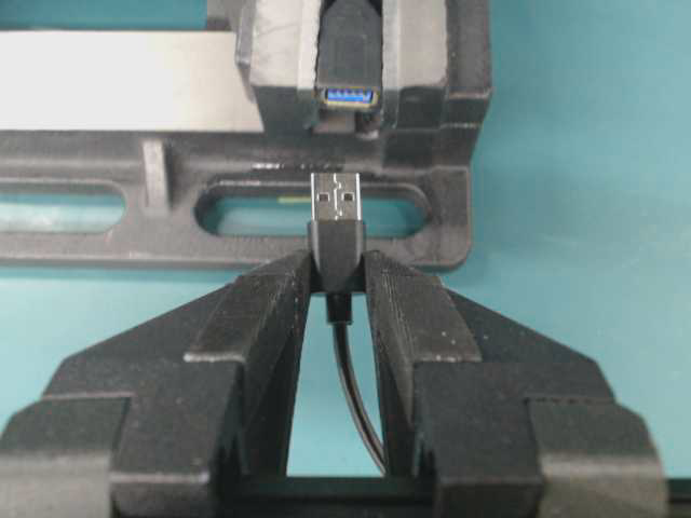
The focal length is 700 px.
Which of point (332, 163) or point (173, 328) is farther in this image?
point (332, 163)

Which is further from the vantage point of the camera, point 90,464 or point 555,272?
point 555,272

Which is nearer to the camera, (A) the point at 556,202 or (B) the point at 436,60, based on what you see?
(B) the point at 436,60

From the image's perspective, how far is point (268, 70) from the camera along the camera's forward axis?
0.601ft

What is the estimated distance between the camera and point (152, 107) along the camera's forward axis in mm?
207

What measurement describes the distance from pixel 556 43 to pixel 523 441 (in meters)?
0.219

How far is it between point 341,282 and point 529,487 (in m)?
0.100

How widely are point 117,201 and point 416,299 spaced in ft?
0.473

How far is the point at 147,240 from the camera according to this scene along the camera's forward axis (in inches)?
8.42

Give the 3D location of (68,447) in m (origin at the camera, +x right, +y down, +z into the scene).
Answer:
(-0.028, 0.018, 0.071)

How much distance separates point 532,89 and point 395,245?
3.34 inches

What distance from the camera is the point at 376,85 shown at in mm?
183

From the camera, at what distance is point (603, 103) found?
0.824 ft

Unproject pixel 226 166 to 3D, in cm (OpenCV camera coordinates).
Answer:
(-3.6, -3.2, 22.0)

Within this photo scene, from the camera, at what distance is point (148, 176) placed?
0.213 m

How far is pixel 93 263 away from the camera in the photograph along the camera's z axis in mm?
215

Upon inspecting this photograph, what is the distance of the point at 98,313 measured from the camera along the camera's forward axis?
0.217 m
